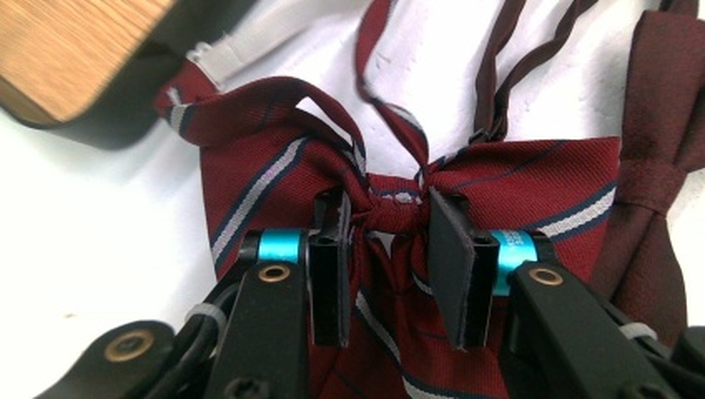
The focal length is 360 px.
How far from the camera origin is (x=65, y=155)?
143mm

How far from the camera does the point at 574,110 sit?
0.137m

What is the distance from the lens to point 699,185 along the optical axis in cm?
13.2

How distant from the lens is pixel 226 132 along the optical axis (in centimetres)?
9.0

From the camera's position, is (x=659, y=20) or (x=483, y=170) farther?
(x=659, y=20)

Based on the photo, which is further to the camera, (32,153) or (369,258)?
(32,153)

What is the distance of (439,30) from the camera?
0.473ft

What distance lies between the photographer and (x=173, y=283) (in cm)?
13.5

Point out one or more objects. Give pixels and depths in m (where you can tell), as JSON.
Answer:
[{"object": "wooden floor", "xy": [65, 50], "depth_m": 0.139}, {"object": "striped bow tie", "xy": [250, 178]}, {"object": "plain maroon bow tie", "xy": [662, 167]}]

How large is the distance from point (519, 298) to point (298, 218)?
5.4 cm

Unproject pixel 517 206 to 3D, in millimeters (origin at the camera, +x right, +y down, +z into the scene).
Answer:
(41, 2, 88)

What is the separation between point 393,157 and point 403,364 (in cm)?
7.2

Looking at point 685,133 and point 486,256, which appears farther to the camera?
point 685,133

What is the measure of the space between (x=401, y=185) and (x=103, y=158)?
0.120 meters

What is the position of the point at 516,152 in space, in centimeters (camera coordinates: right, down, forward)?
(4.1, -1.2, 9.0)

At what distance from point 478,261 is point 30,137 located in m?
0.175

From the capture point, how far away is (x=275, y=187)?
9.0 cm

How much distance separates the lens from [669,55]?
0.119 meters
